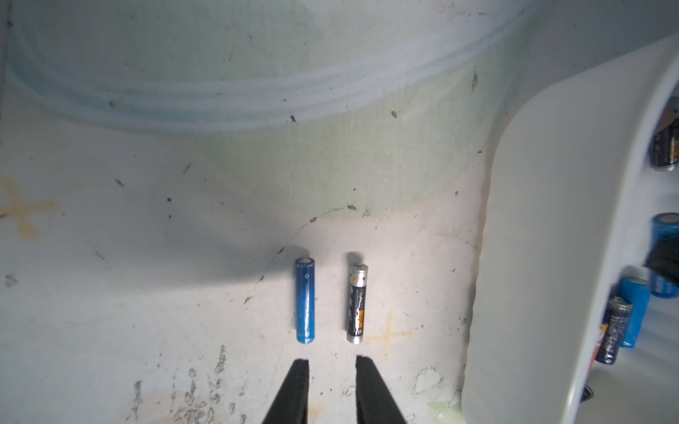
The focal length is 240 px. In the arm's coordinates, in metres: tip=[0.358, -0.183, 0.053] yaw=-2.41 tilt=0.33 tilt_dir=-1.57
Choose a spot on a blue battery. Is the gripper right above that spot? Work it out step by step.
Blue battery: at (305, 264)
Going straight down, the gripper lands at: (317, 303)
Offset right in the picture ≈ -0.007 m
Offset up in the picture ≈ 0.025 m
Picture right, in the arm's axes = (cos(yaw), sin(yaw)) = (cos(-2.41), sin(-2.41)) = (-0.744, -0.668)
Picture up, in the arm's axes = (-sin(yaw), cos(yaw)) = (0.668, -0.744)
Move = offset right × picture right + offset up × picture up = -0.007 × (-0.744, -0.668) + 0.025 × (0.668, -0.744) = (0.022, -0.014) m
Goal = tip + move = (0.358, -0.183) + (0.022, -0.014) = (0.380, -0.197) m
Length of the move = √(0.022² + (-0.014)²) = 0.026 m
Lined up (within 0.02 m)? 0.026 ≥ 0.02, so no
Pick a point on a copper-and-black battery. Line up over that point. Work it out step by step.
Copper-and-black battery: at (359, 268)
Going straight down, the gripper lands at: (317, 303)
Offset right in the picture ≈ 0.021 m
Offset up in the picture ≈ 0.020 m
Picture right, in the arm's axes = (cos(yaw), sin(yaw)) = (cos(-2.41), sin(-2.41)) = (-0.744, -0.668)
Picture up, in the arm's axes = (-sin(yaw), cos(yaw)) = (0.668, -0.744)
Move = offset right × picture right + offset up × picture up = 0.021 × (-0.744, -0.668) + 0.020 × (0.668, -0.744) = (-0.002, -0.029) m
Goal = tip + move = (0.358, -0.183) + (-0.002, -0.029) = (0.356, -0.212) m
Length of the move = √((-0.002)² + (-0.029)²) = 0.029 m
Already lined up (within 0.02 m)? 0.029 ≥ 0.02, so no
